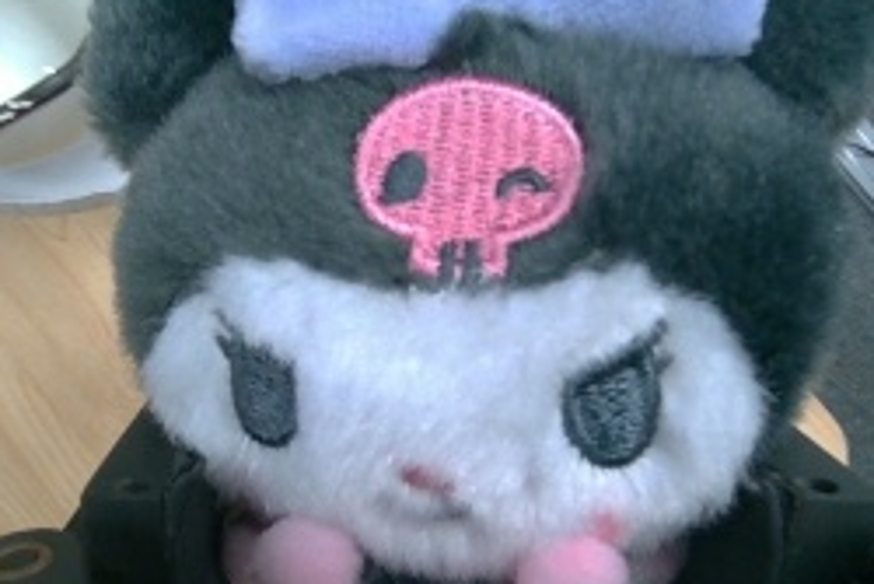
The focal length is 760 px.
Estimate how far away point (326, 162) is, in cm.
6.7
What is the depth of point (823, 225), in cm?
6.6
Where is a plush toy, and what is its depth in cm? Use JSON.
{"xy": [480, 246], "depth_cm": 6.6}
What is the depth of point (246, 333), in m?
0.07
